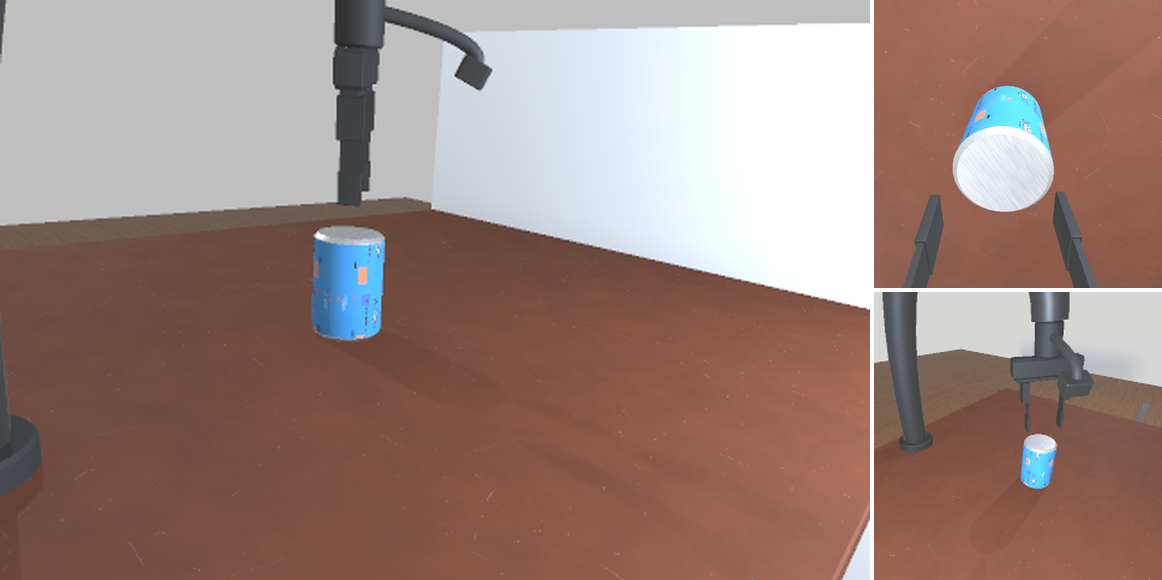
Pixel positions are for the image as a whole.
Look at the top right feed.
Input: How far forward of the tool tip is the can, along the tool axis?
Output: 0.037 m.
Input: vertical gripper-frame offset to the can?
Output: Up 0.016 m.
